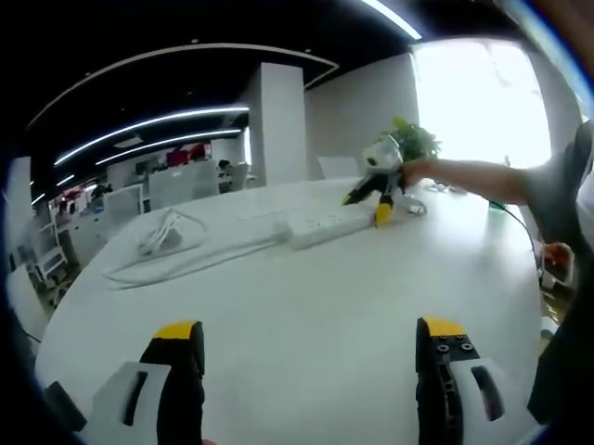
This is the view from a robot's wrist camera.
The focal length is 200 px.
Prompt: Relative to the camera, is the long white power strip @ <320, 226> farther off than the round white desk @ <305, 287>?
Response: yes

